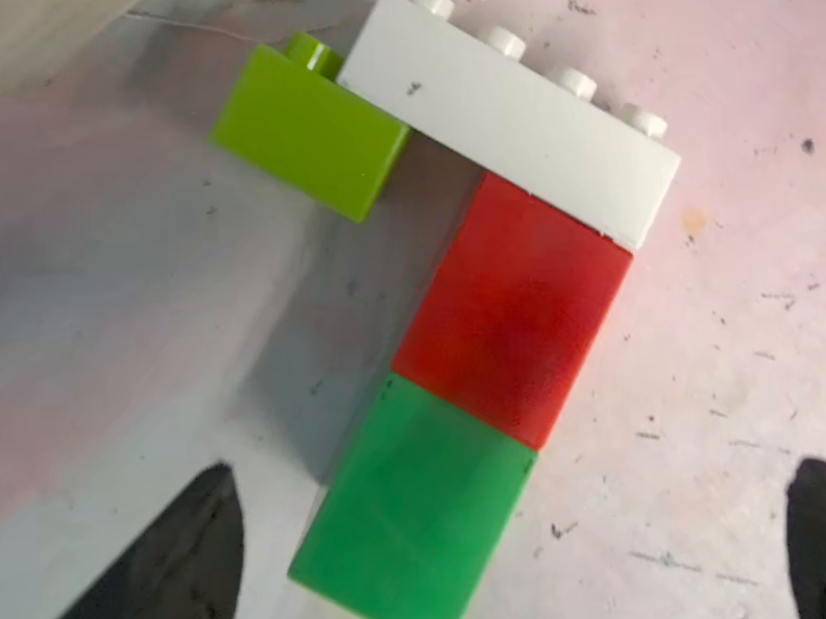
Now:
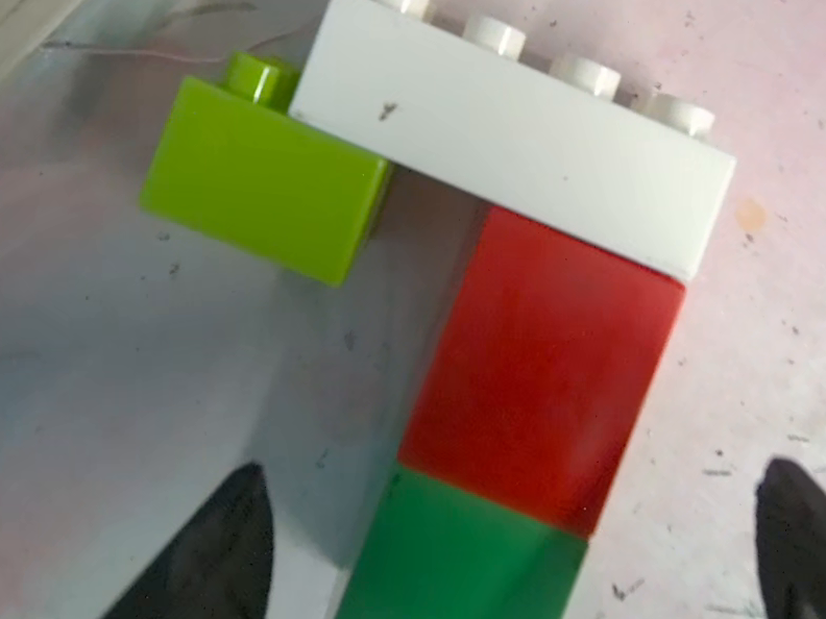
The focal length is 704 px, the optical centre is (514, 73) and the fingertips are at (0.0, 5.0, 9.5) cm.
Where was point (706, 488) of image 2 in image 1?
[638, 448]
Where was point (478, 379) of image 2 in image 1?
[462, 309]
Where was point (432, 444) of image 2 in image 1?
[420, 357]
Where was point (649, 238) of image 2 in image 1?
[608, 212]
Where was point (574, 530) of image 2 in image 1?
[525, 444]
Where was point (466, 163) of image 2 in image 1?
[471, 136]
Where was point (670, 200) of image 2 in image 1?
[627, 185]
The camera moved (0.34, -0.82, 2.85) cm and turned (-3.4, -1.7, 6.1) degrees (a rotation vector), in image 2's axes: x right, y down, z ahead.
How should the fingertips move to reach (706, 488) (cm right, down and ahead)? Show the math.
In image 1: (638, 448)
Lens distortion: small
With the camera's turn undone = (638, 448) rotated by (3.4, 1.7, -6.1) degrees = (692, 382)
Shift in y = 382 - 488 = -106 px
Pixels from centre = 382 - 73 = 309 px
Depth = (focal length * move down - pixels from centre * move ahead) / shift = (704 * (-0.82) - 309 * 2.85) / (-106) = (-577.28 - 880.65) / (-106) = -1457.93 / (-106) = 13.8 cm
Right of the camera: about 3.8 cm
Down from the camera: about 7.6 cm
Offset = (right, down, depth) - fingertips = (3.8, 7.6, 13.8) - (0.0, 5.0, 9.5) = (3.8, 2.6, 4.3) cm
If I closed now, would that point be between the fingertips? no
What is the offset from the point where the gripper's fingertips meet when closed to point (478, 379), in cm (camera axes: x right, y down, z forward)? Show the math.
In image 1: (462, 309)
Lens distortion: small
With the camera's turn undone = (462, 309) rotated by (3.4, 1.7, -6.1) degrees = (506, 266)
Shift in y = 266 - 379 = -113 px
Pixels from centre = 266 - 73 = 193 px
Depth = (focal length * move down - pixels from centre * move ahead) / shift = (704 * (-0.82) - 193 * 2.85) / (-113) = (-577.28 - 550.05) / (-113) = -1127.33 / (-113) = 10.0 cm
Right of the camera: about -0.5 cm
Down from the camera: about 4.0 cm
Offset = (right, down, depth) - fingertips = (-0.5, 4.0, 10.0) - (0.0, 5.0, 9.5) = (-0.5, -1.0, 0.5) cm
If I closed now, would that point be between the fingertips? maybe
